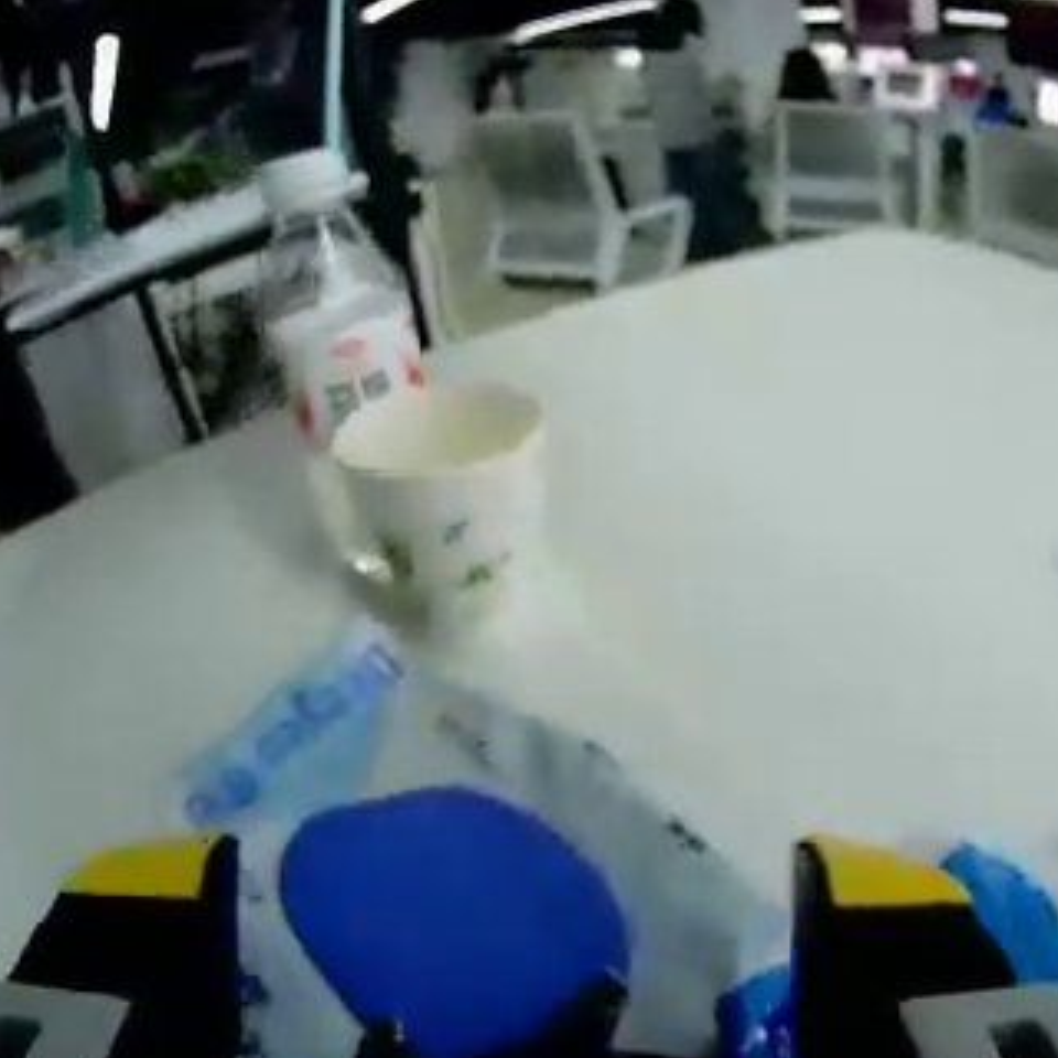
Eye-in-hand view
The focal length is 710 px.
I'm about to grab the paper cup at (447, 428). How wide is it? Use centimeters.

6.2 cm

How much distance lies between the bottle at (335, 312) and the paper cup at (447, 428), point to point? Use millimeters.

61 mm

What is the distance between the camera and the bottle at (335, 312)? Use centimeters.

24.1 cm

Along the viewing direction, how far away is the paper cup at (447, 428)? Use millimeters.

262 mm

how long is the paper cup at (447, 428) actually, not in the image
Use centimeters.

8.7 cm

